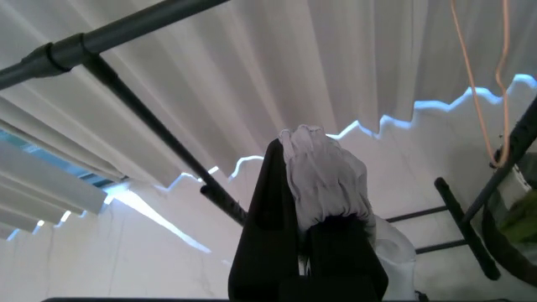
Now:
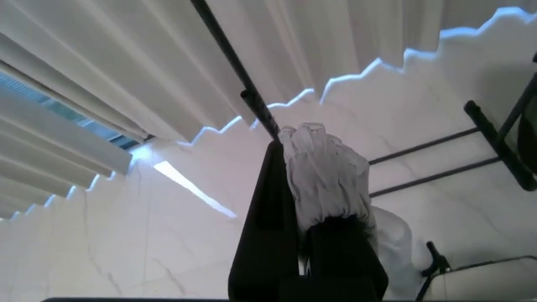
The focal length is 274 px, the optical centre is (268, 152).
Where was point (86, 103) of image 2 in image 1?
[61, 145]
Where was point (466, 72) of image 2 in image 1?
[439, 146]
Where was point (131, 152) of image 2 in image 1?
[105, 190]
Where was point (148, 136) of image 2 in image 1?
[125, 176]
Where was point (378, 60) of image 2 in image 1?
[356, 123]
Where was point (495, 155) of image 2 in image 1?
[461, 238]
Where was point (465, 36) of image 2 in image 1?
[439, 109]
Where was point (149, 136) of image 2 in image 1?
[126, 176]
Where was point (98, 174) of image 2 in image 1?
[69, 211]
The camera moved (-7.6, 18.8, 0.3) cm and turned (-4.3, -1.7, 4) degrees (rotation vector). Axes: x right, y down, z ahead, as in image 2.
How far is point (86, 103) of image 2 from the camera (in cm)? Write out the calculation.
In image 1: (61, 145)
Lens distortion: small
With the camera's turn undone = (61, 145) rotated by (4.3, 1.7, -4) degrees = (72, 139)
Disparity in y = 139 - 103 = 36 px
Pixels from centre = 139 - 152 = -13 px
Depth = (focal length * move down - pixels from centre * move ahead) / disparity = (274 * 18.8 - (-13) * 0.3) / 36 = (5151.2 - (-3.9)) / 36 = 5155.1 / 36 = 143.2 cm
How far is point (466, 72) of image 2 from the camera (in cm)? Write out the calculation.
In image 1: (439, 146)
Lens distortion: small
With the camera's turn undone = (439, 146) rotated by (4.3, 1.7, -4) degrees = (450, 113)
Disparity in y = 113 - 72 = 41 px
Pixels from centre = 113 - 152 = -39 px
Depth = (focal length * move down - pixels from centre * move ahead) / disparity = (274 * 18.8 - (-39) * 0.3) / 41 = (5151.2 - (-11.7)) / 41 = 5162.9 / 41 = 125.9 cm
